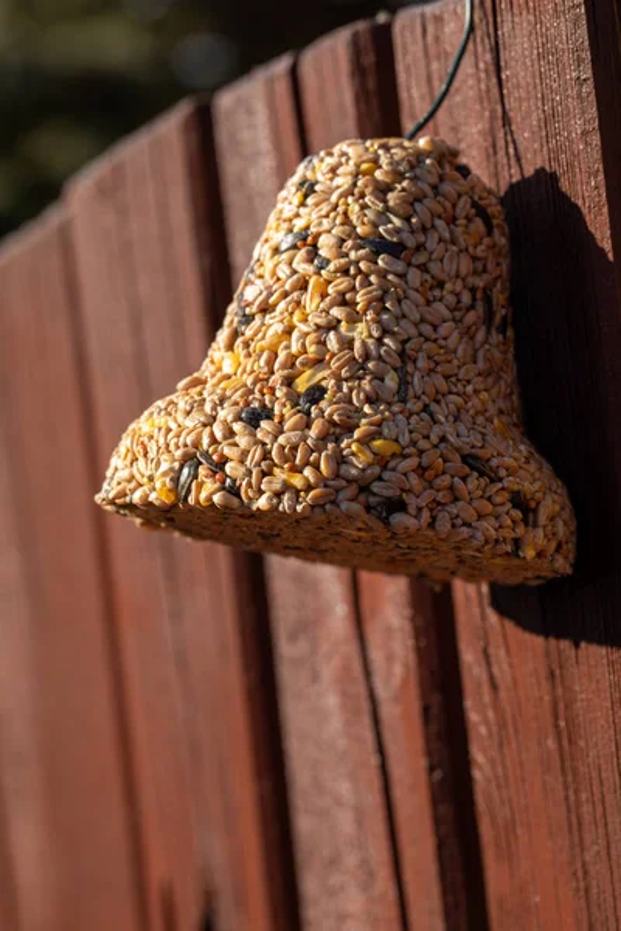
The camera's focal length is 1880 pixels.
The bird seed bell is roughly 10.8 centimetres across.
